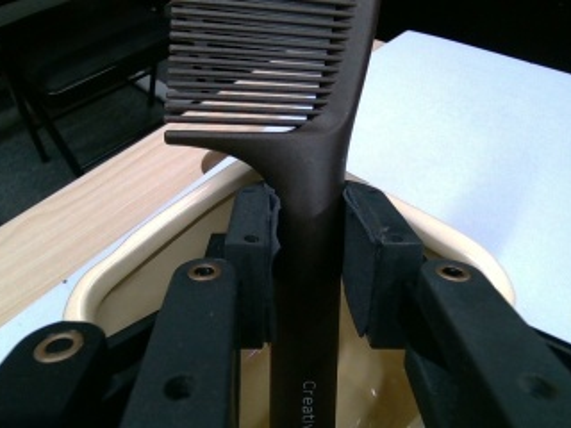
Along the camera's viewing axis, the handle located at (307, 268) is 0.10m out.
In this image, the depth of the spot at pixel (204, 293) is roughly 0.07m.
The distance between the lens and the spot at pixel (402, 186) is 0.26m.
In the real scene, the handle located at (307, 268) and the spot at pixel (441, 122) are separated by 0.24m, point to point.
